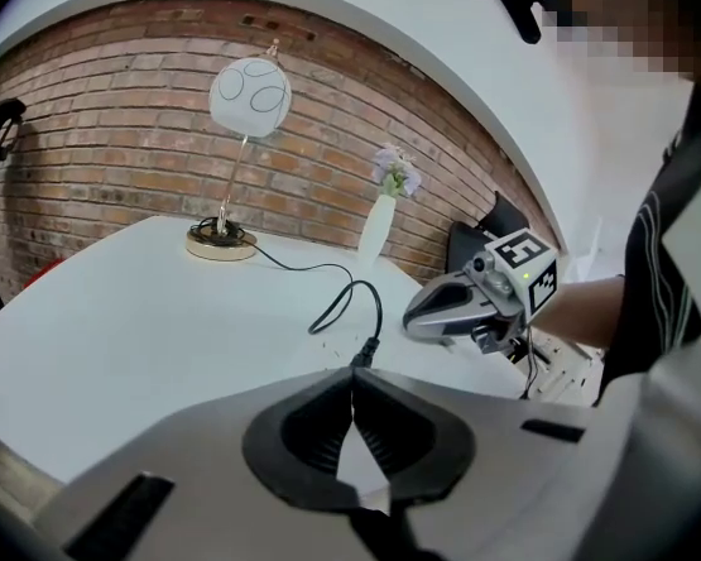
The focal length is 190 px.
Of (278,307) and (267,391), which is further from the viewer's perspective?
(278,307)

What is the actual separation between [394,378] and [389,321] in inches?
9.03

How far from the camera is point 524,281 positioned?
0.505 ft

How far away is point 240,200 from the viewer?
1.599 ft

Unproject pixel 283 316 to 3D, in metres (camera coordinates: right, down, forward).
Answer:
(-0.091, 0.049, 0.250)

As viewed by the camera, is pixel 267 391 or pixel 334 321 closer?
pixel 267 391

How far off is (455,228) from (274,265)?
693 millimetres

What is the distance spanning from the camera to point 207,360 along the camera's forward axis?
0.150 meters

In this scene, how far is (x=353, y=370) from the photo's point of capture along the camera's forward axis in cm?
10.7

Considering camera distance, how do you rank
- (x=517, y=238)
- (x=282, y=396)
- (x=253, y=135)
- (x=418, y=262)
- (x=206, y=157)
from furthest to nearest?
(x=418, y=262) → (x=206, y=157) → (x=253, y=135) → (x=517, y=238) → (x=282, y=396)

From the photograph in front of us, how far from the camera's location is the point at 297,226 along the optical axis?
23.06 inches

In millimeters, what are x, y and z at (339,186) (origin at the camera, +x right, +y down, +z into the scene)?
(-37, -301, 568)

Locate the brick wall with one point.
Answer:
[100,116]

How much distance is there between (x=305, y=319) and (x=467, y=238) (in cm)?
78.1

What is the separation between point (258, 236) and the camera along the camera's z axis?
0.511 meters

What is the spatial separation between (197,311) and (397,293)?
1.289 feet

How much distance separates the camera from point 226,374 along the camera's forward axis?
5.78 inches

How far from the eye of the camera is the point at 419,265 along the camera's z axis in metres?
0.854
